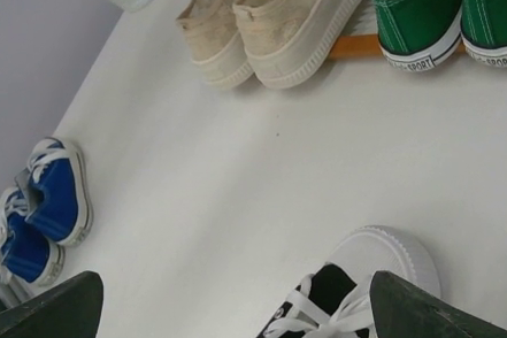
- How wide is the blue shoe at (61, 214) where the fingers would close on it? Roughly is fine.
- 8 centimeters.
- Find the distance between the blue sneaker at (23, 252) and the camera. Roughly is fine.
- 62 centimeters.
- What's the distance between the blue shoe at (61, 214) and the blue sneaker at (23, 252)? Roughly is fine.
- 7 centimeters.
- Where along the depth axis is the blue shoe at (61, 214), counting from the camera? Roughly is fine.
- 62 centimeters.
